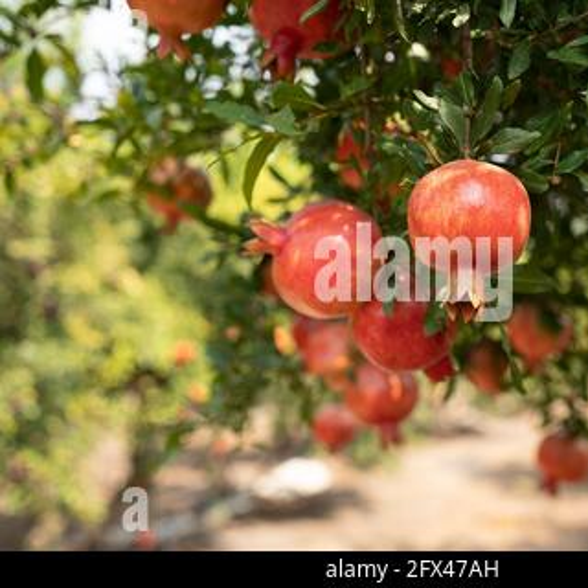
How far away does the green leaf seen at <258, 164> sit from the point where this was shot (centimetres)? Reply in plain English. That's 84 cm.
